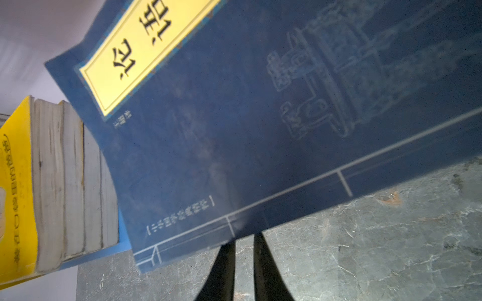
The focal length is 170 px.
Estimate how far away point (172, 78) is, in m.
0.091
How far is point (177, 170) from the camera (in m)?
0.094
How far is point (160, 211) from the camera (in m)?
0.098
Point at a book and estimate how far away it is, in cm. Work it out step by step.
Pixel: (52, 172)
Edges: (59, 103), (59, 267)
Size in pixels = 267 - 103 = 164 px
Actual size: about 13.9 cm
Depth = focal length * actual size / size in pixels = 170 * 13.9 / 164 = 14.4 cm
